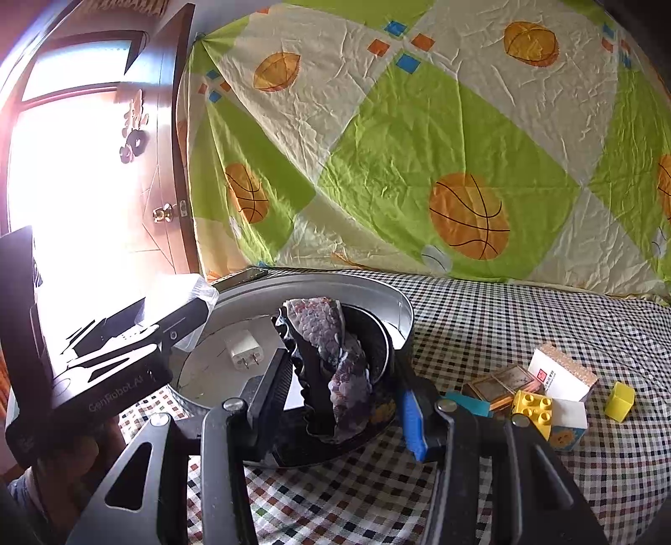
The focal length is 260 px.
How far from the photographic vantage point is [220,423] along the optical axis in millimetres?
65

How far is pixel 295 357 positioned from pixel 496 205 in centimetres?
43.8

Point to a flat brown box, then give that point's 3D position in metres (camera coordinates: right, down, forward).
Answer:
(499, 384), at (0.149, 0.088, 0.193)

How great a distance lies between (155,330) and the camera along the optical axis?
0.374 ft

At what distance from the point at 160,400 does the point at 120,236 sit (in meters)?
1.308

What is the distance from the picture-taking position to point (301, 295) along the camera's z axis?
15.34 inches

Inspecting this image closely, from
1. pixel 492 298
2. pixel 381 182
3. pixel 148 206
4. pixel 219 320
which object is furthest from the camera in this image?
pixel 148 206

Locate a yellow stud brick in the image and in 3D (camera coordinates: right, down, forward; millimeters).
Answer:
(533, 405), at (146, 87, 137)

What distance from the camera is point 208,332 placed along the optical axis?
31.8 centimetres

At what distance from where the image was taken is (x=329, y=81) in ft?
1.325

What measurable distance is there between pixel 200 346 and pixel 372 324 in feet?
0.906

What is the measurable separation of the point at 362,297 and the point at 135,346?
28.6 cm

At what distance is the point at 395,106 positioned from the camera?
0.381 metres

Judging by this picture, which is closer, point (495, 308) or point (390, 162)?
point (495, 308)

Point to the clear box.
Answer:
(185, 289)

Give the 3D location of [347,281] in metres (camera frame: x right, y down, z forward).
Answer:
(0.012, -0.010, 0.359)

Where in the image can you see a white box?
(562, 375)

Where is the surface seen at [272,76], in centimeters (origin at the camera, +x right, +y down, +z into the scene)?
(-15.5, -50.3, 43.9)

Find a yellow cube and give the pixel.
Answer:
(621, 400)

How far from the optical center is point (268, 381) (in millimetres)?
90

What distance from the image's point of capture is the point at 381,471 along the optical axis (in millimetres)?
152

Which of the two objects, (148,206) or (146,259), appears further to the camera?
(146,259)

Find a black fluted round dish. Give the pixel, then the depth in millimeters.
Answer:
[384,344], 98 millimeters
